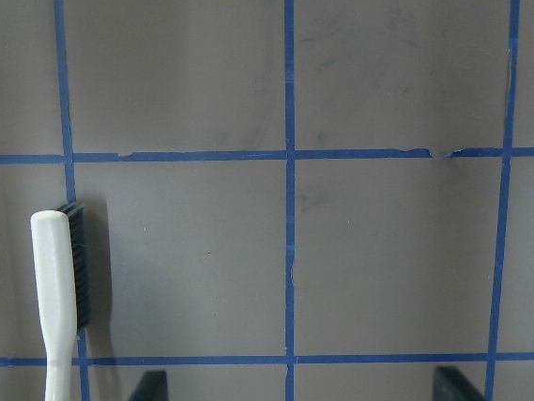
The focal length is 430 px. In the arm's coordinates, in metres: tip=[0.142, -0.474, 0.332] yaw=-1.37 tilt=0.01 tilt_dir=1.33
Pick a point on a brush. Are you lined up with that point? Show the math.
Brush: pixel (58, 230)
Going straight down, the gripper lands at: (280, 246)
Error right in the image ≈ -0.222 m
Error up in the image ≈ 0.028 m
Image right, in the arm's axes = (cos(yaw), sin(yaw)) = (cos(-1.37), sin(-1.37)) = (0.199, -0.980)
Image up, in the arm's axes = (-sin(yaw), cos(yaw)) = (0.980, 0.199)
Move = error right · image right + error up · image up = -0.222 · (0.199, -0.980) + 0.028 · (0.980, 0.199) = (-0.017, 0.223) m
New position = tip + move = (0.142, -0.474) + (-0.017, 0.223) = (0.125, -0.251) m
Distance to move = √((-0.017)² + 0.223²) = 0.224 m
Lined up (within 0.02 m)? 0.224 ≥ 0.02, so no
